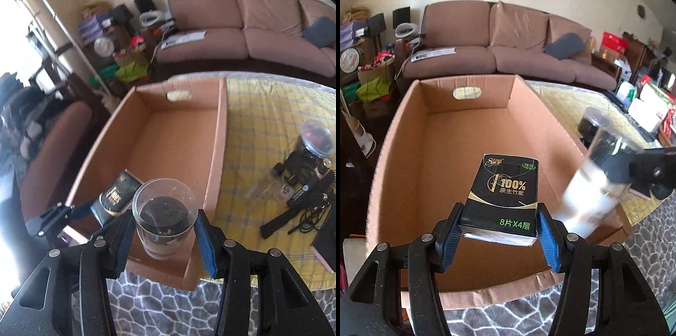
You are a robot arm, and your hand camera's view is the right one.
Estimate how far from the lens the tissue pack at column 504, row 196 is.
Looks like 4.2 inches.

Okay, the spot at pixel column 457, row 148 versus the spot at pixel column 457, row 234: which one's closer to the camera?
The spot at pixel column 457, row 234 sits closer.

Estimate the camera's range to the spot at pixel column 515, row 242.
3.8 inches, roughly.

